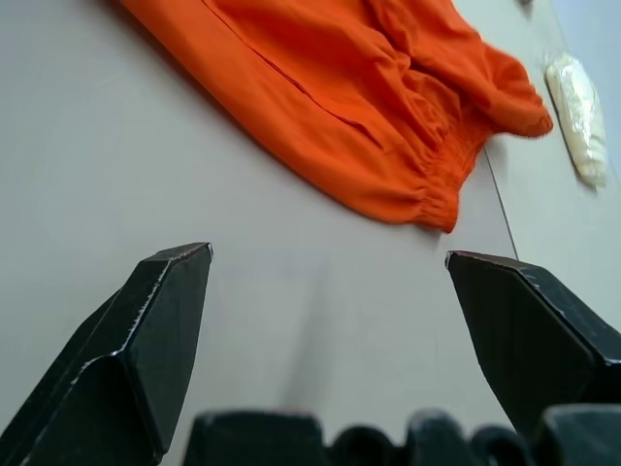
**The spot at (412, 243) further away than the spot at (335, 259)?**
Yes.

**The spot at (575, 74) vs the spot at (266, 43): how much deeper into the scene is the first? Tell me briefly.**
27.8 cm.

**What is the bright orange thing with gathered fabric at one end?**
A piece of clothing

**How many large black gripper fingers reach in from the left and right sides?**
Two

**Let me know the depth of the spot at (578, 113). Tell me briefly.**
Approximately 47.4 cm.

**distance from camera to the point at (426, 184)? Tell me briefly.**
Estimated at 24.6 cm.

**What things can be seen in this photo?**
An orange piece of clothing, a pale item in clear plastic wrapping, and the black gripper fingers are in view over a light surface.

